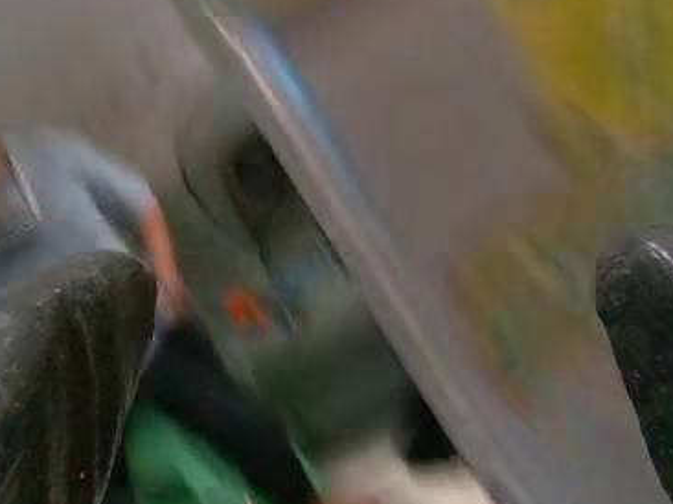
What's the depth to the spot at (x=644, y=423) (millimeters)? 93 millimeters
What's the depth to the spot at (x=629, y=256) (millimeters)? 93 millimeters
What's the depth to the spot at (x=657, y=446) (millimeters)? 90 millimeters
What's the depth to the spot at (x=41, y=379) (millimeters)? 69 millimeters
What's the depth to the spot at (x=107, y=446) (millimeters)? 88 millimeters
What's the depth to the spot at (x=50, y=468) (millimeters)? 71 millimeters
